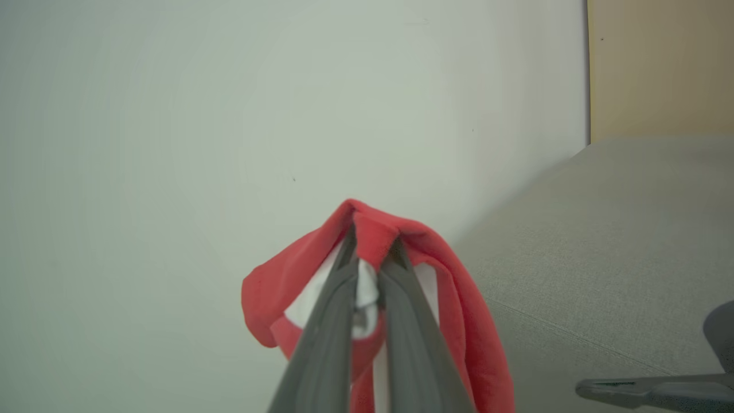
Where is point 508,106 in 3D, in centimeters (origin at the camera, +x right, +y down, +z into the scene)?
(45.9, -36.9, 90.8)

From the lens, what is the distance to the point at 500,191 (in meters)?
0.959

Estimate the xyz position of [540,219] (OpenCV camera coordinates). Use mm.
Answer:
(399, 3, 642)

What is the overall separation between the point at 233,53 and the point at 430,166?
509 millimetres

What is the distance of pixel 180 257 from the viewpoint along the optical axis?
442 mm

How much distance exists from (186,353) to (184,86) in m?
0.434

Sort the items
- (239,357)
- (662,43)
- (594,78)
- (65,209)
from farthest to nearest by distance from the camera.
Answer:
(594,78), (662,43), (239,357), (65,209)

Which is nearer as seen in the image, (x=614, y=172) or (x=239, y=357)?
(x=239, y=357)

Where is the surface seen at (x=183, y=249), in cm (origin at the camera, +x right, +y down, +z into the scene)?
(-30.0, 5.2, 44.2)

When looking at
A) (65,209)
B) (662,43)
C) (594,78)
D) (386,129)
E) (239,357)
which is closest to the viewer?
(65,209)

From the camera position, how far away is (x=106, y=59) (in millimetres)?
351

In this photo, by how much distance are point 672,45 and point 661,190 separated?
654mm

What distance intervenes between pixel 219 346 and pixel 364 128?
20.27 inches

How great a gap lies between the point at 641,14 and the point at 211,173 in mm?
1388

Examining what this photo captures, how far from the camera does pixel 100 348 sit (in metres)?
0.390

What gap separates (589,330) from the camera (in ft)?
1.264

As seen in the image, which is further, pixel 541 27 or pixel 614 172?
pixel 541 27

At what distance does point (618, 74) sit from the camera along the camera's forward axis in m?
0.977

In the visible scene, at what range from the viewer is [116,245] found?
390mm

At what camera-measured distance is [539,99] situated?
3.359ft

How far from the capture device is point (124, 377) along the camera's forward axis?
16.20 inches

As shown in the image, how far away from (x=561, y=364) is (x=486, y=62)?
79.1cm
